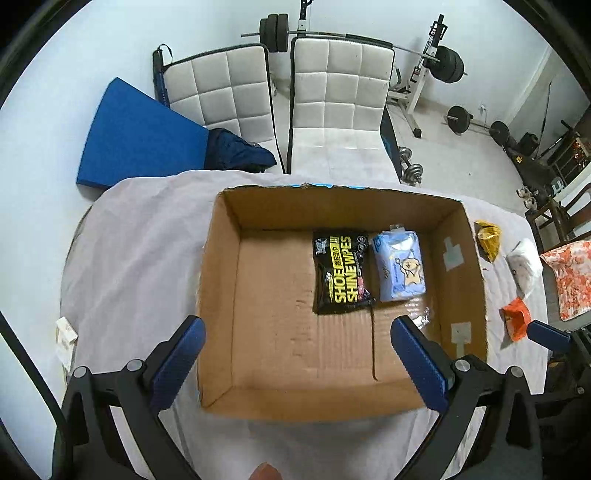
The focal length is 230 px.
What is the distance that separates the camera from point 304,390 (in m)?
0.260

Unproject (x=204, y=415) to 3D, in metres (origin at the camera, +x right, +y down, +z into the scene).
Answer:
(-0.131, 0.234, 0.236)

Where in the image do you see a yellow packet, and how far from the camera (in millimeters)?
(487, 236), 314 millimeters

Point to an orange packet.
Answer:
[515, 323]

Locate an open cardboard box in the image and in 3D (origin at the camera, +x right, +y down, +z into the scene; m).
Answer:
(218, 295), at (-0.089, 0.051, 0.243)

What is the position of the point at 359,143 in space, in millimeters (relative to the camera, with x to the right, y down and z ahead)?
(260, -443, 840)

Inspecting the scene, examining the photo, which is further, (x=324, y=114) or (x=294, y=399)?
(x=324, y=114)

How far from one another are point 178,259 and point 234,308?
120 millimetres

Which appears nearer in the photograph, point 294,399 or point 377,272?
point 294,399

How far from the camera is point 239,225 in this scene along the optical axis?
1.070ft

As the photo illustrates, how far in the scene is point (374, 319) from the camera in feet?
0.977

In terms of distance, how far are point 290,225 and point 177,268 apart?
0.188 meters

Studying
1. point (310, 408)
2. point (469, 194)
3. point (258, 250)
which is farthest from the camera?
point (469, 194)

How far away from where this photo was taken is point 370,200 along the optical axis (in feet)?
0.874

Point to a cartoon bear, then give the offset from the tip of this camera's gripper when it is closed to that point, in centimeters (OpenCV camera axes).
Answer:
(412, 273), offset (16.0, -0.3, 15.3)

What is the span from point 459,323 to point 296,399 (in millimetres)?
242

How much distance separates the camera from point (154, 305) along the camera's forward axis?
29.0 cm

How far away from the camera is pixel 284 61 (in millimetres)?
1352

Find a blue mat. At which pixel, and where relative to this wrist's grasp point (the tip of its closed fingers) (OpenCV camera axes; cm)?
(136, 136), offset (-40.7, -32.5, 28.1)

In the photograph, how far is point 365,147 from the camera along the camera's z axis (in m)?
0.832

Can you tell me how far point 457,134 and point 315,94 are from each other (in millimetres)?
1801

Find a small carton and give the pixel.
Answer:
(66, 338)

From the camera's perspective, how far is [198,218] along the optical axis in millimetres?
347
